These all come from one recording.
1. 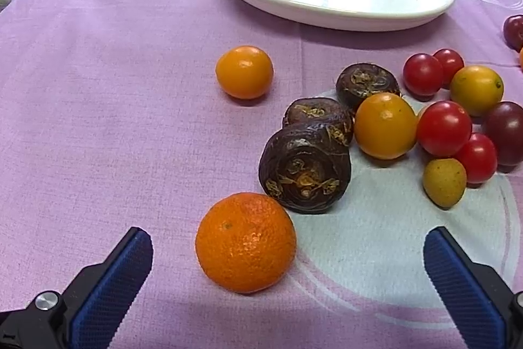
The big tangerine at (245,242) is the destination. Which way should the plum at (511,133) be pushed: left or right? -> left
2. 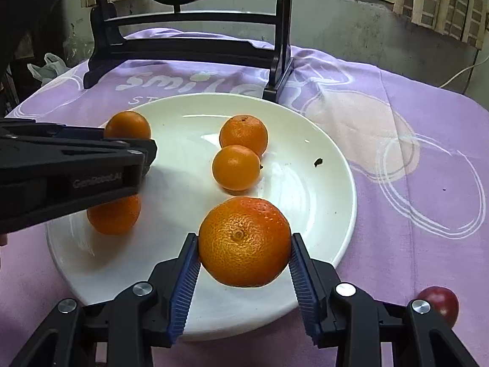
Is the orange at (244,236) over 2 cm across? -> yep
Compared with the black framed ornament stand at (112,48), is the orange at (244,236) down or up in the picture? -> down
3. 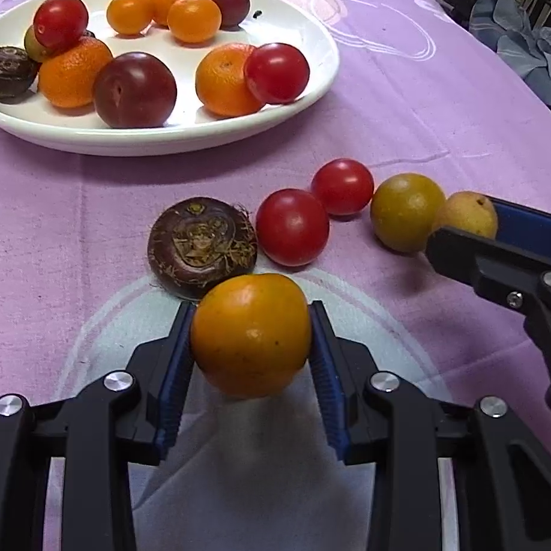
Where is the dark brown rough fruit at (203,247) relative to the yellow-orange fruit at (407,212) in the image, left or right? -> left
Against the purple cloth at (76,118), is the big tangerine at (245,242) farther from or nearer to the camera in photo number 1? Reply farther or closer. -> closer
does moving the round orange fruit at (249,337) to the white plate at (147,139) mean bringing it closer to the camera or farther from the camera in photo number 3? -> farther
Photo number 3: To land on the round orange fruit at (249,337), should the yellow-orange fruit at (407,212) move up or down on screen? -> down
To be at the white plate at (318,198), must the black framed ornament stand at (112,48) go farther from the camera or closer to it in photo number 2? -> closer
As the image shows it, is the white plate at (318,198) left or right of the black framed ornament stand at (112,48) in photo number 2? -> right
